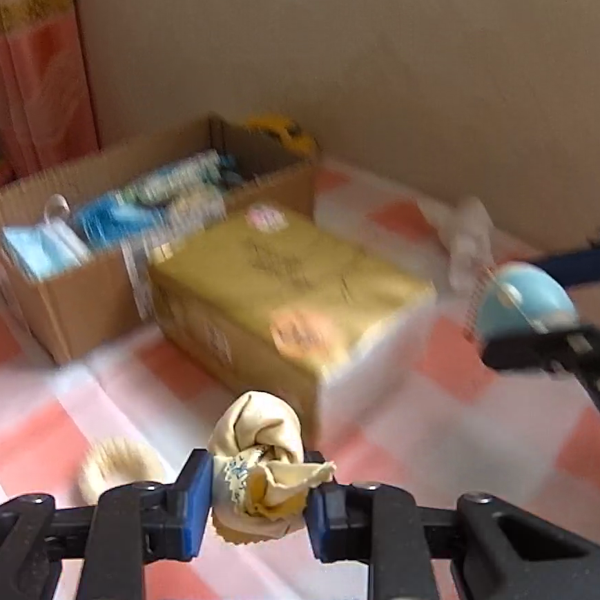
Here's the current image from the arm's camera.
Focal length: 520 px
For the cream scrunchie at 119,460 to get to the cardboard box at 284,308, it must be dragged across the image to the right.
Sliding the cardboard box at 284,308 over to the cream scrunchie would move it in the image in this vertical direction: down.
